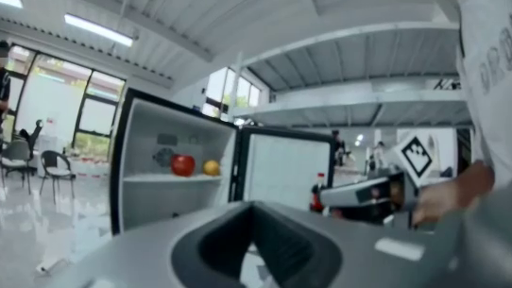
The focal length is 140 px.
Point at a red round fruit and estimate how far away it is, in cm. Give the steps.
Location: (182, 163)
Opposite edges: (171, 165), (195, 165)
Apparent span = 195 - 171 = 24 px
Real span ≈ 7.6 cm
Depth = focal length * real span / apparent span = 140 * 7.6 / 24 = 44.3 cm
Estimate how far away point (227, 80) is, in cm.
501.8
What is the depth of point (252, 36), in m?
1.971
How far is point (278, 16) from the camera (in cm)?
155.5
